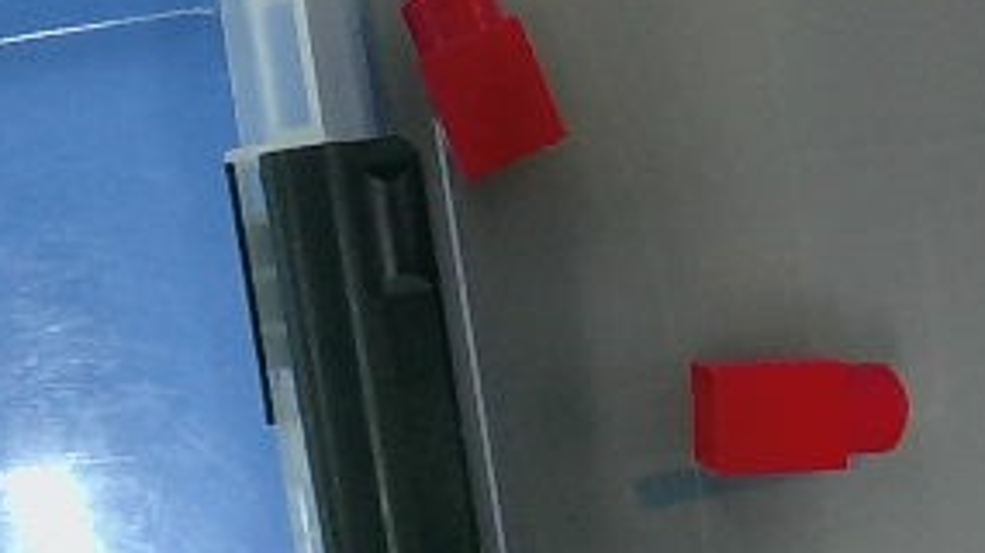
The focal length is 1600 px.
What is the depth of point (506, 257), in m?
0.48
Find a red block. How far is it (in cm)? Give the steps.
Pixel: (765, 416)
Edge pixels: (697, 420), (908, 410)
Apparent size = √((908 − 697)² + (420 − 410)²) = 211 px
Physical size ≈ 6.1 cm
Depth = focal length × physical size ÷ apparent size = 1600 × 6.1 ÷ 211 = 46.3 cm
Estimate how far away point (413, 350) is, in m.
0.32
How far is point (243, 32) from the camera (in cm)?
32.1
